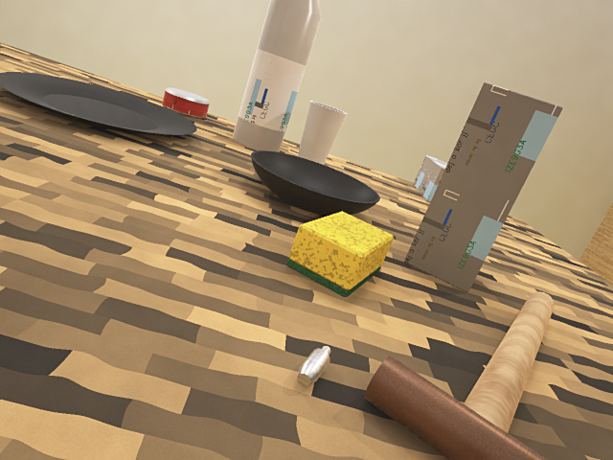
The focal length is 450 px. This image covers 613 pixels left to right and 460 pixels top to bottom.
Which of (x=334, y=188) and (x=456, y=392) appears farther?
(x=334, y=188)

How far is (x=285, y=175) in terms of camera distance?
0.609m

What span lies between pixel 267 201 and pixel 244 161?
0.166 meters

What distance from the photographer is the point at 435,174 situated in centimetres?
84.6

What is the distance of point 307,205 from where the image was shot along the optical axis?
1.643ft

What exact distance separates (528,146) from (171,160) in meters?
0.389

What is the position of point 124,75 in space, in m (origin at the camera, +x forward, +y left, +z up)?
(2.591, 1.056, 0.895)

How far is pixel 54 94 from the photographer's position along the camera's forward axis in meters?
0.637

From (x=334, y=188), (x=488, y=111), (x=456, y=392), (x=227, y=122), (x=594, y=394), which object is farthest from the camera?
(x=227, y=122)

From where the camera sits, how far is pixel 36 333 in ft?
0.690

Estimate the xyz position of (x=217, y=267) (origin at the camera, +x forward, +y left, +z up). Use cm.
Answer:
(32.9, 6.5, -2.8)

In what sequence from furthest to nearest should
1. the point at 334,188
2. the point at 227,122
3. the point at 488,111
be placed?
the point at 227,122, the point at 334,188, the point at 488,111

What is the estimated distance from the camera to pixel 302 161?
0.630 meters

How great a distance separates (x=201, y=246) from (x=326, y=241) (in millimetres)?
98

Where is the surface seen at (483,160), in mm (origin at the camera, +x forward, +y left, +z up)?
(429, -169, 66)

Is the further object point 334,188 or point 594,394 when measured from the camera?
point 334,188

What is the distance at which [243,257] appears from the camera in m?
0.360

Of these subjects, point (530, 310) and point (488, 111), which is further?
point (488, 111)

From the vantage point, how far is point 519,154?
415 mm

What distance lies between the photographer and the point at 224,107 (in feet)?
9.146

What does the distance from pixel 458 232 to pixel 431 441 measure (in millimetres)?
268

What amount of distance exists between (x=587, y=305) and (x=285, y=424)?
502 mm

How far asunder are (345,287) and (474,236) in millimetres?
170
